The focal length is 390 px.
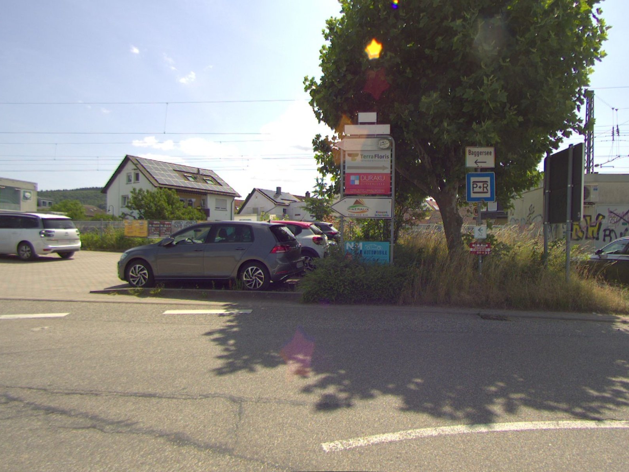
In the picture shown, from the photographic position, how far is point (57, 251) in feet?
51.7

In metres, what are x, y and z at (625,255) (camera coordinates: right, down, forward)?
(6.66, 0.40, 7.89)

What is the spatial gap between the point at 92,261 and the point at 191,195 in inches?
1515

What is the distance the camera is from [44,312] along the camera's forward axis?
668 centimetres

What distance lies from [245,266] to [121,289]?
249 centimetres

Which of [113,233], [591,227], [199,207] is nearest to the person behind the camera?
[591,227]

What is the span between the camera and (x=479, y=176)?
7990 mm

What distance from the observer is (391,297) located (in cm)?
742

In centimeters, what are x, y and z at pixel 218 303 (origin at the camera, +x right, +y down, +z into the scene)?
(-179, 120, 735)

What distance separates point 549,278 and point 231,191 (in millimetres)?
49984

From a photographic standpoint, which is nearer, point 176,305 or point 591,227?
point 176,305

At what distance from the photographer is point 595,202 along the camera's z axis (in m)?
13.5

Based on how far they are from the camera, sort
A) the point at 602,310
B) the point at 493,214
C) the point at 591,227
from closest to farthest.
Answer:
the point at 602,310, the point at 591,227, the point at 493,214

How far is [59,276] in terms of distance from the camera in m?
10.5

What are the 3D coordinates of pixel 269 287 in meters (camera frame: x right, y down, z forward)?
(-0.96, 1.09, 8.56)

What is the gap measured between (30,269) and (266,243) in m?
8.25

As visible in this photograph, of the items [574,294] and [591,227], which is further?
[591,227]

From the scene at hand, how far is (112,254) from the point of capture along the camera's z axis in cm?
1726

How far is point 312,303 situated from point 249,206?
6228 centimetres

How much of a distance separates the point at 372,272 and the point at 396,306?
2.80 feet

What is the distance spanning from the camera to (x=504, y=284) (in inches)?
294

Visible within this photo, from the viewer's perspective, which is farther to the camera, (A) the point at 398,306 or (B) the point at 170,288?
(B) the point at 170,288

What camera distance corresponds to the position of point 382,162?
8.62 meters
